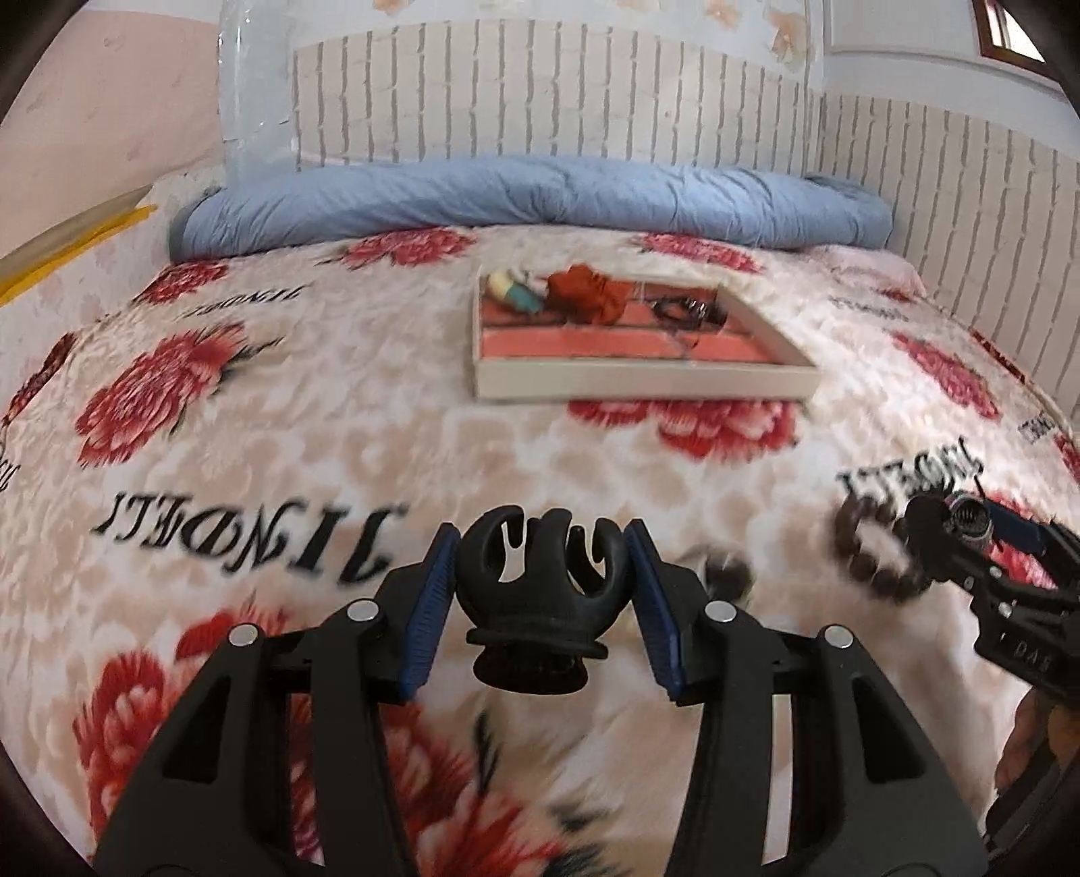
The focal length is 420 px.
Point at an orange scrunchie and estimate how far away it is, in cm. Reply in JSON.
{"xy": [579, 293], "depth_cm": 40.6}
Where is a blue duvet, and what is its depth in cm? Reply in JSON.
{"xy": [751, 208], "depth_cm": 83.1}
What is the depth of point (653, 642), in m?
0.08
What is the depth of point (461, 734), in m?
0.14
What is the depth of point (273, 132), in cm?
85.7
